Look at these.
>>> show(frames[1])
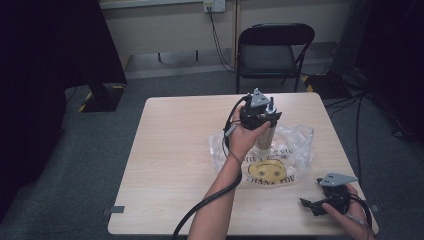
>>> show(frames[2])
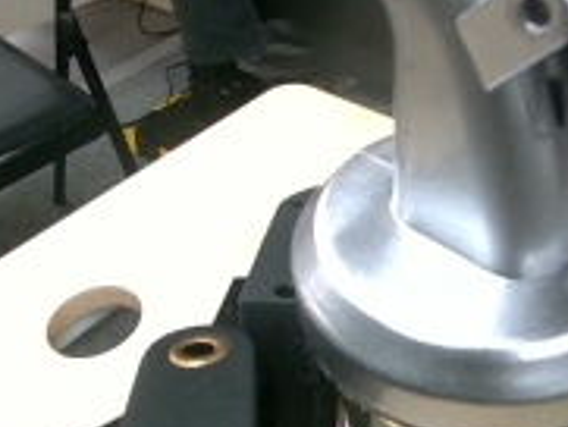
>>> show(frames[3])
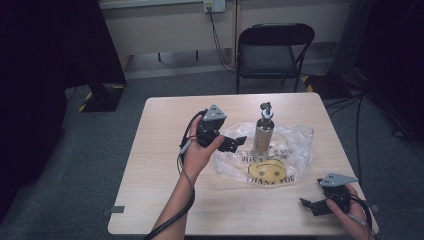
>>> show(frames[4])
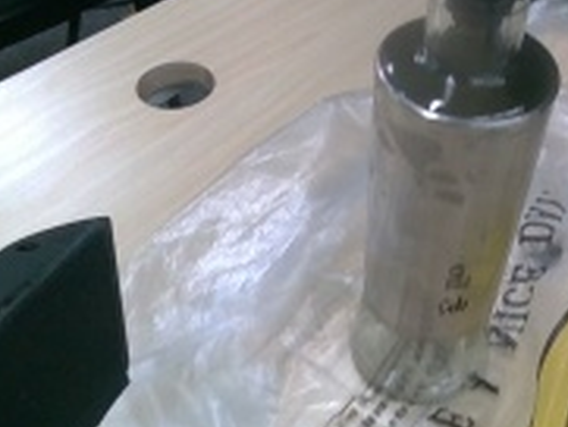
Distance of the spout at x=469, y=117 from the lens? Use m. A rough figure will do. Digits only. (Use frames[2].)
0.06
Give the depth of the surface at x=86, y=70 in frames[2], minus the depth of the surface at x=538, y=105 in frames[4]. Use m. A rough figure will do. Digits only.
0.86
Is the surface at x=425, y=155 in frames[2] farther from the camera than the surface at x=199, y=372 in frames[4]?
No
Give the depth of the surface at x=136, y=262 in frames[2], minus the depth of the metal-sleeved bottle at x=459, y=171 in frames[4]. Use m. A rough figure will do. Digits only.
0.23
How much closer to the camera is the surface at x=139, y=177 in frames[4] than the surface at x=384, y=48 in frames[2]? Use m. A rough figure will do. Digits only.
1.10
